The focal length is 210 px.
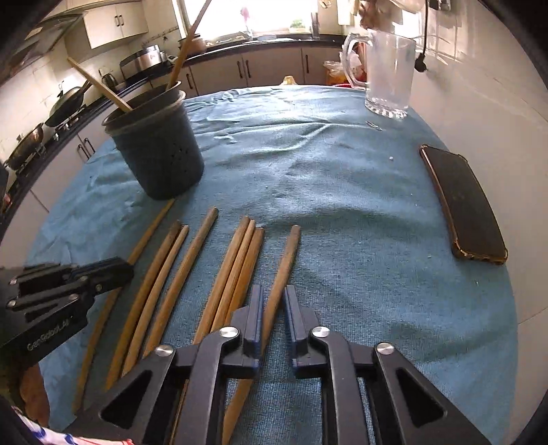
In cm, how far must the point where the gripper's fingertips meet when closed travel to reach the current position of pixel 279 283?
0.9

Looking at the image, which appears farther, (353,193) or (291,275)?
(353,193)

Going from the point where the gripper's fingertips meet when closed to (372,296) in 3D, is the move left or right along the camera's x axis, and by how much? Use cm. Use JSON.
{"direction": "right", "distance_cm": 6.4}

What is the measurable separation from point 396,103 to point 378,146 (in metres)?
0.138

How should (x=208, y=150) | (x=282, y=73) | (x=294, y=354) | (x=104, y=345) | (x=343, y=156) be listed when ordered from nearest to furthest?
1. (x=294, y=354)
2. (x=104, y=345)
3. (x=343, y=156)
4. (x=208, y=150)
5. (x=282, y=73)

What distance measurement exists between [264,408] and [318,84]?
1.443 m

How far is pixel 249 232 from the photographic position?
6.14 inches

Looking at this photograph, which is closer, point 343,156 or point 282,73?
point 343,156

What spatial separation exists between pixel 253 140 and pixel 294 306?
0.209 meters

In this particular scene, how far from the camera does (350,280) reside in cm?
12.9

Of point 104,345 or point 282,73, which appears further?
point 282,73

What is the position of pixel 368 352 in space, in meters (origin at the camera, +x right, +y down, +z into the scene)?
(0.037, 0.043, 0.064)

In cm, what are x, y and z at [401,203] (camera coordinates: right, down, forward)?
(11.6, -3.0, 15.9)

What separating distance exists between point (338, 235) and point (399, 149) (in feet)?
0.528

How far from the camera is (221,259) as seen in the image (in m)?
0.149

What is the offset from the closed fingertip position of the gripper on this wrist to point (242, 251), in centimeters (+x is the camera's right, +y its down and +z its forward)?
(-2.1, -2.6, 1.8)

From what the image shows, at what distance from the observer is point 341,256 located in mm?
139

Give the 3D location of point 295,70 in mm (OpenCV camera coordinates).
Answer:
(154, -1011, 977)

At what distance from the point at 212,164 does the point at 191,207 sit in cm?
6.4

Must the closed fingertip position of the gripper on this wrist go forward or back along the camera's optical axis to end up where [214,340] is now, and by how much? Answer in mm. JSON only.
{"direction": "back", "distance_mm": 60}

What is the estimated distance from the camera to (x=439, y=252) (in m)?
0.128

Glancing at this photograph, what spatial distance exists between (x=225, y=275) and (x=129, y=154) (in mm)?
138

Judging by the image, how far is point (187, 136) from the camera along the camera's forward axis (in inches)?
6.68

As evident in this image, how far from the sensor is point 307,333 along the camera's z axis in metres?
0.076

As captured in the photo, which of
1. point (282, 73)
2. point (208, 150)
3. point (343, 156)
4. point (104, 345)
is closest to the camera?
point (104, 345)

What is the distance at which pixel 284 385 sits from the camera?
0.097 m

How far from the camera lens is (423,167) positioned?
7.30 inches
